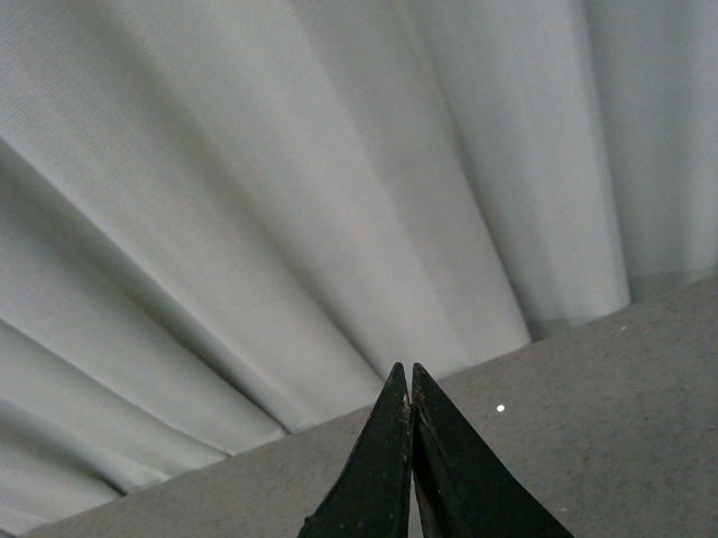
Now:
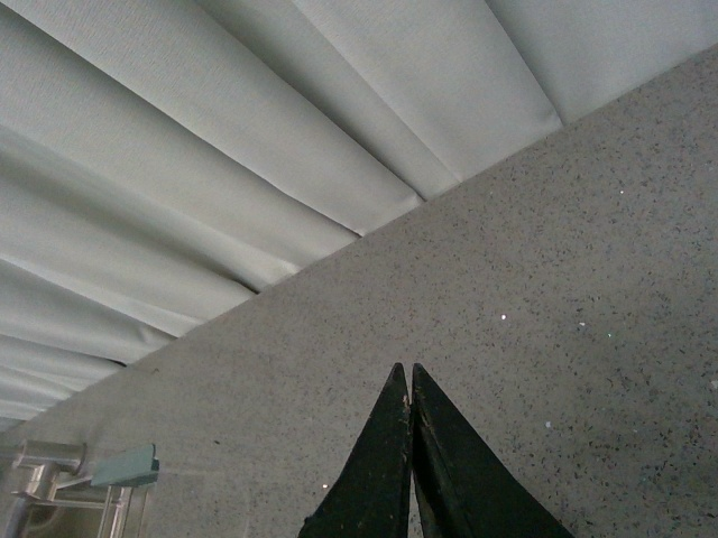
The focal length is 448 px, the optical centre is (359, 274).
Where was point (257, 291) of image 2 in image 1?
[122, 491]
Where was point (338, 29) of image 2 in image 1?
[228, 338]
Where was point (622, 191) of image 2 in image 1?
hidden
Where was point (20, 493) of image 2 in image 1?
out of view
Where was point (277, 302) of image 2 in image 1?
[141, 508]
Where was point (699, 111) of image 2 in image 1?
[464, 410]
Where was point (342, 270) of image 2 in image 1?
[208, 486]
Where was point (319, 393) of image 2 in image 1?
out of view
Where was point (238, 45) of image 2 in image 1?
[153, 327]
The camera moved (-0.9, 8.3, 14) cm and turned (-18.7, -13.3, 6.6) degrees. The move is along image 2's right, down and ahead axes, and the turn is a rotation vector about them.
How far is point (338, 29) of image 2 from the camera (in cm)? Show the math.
Same point in image 1: (228, 338)
Lens distortion: small
Without the rotation = (228, 338) rotated by (18.7, 13.3, -6.6) degrees = (335, 199)
Parallax in y = 199 - 29 = 170 px
Pixels from centre = 199 - 274 = -75 px
Depth = (focal length × move down - pixels from centre × move ahead) / parallax = (448 × 8.3 - (-75) × 14) / 170 = (3718.4 - (-1050)) / 170 = 4768.4 / 170 = 28.0 cm
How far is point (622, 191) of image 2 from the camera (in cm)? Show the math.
Same point in image 1: hidden, so can't triangulate
Depth ≈ 31.3 cm
